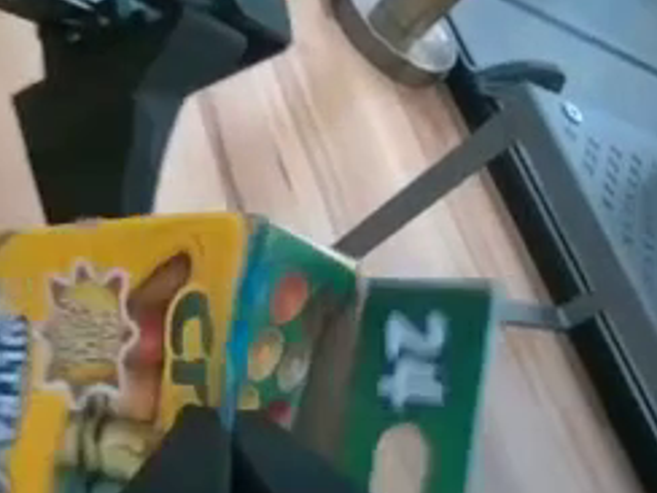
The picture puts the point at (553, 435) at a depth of 49.7 cm.
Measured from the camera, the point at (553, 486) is 46.8 cm away.
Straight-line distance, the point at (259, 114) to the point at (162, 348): 37.8 cm.
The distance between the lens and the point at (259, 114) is 48.9 cm.
